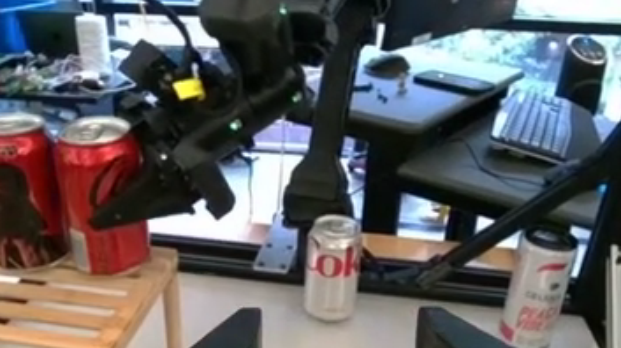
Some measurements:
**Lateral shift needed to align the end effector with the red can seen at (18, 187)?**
Something like 21.7cm left.

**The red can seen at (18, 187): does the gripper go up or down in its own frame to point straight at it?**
It's down.

